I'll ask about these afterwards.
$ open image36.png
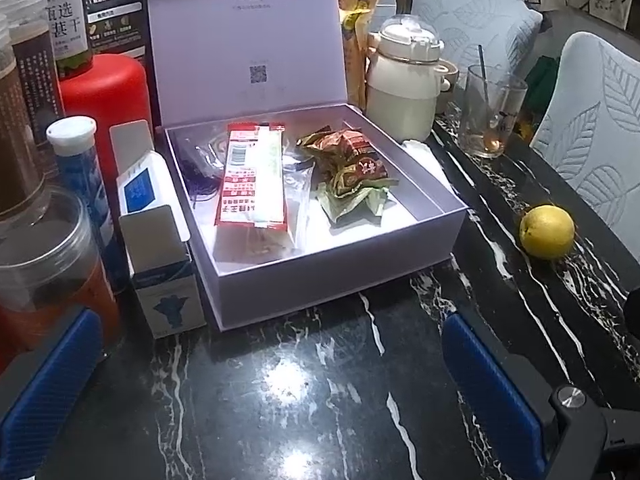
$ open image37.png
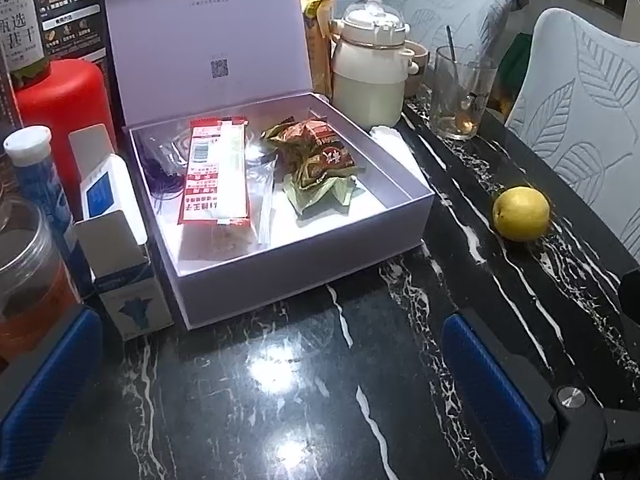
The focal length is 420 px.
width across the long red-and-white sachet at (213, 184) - 0.054 m
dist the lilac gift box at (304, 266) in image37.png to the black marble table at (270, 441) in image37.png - 0.131 m
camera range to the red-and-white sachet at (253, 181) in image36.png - 0.363 m
